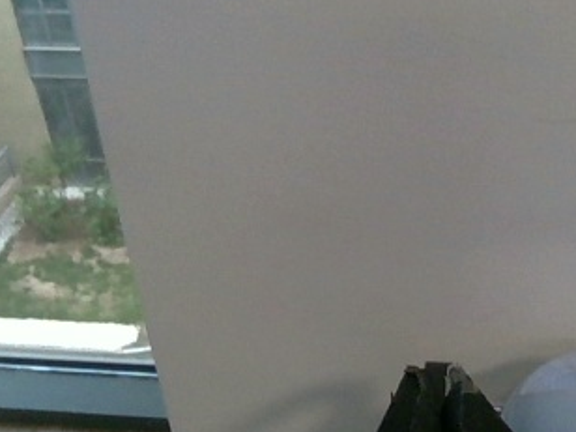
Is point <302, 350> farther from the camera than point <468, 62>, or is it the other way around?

point <302, 350>

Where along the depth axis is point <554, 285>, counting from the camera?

43.6 centimeters

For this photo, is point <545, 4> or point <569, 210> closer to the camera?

point <545, 4>

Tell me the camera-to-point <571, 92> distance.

36.8 centimeters

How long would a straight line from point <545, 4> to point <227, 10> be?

15.4 centimeters

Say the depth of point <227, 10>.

37.3 centimeters

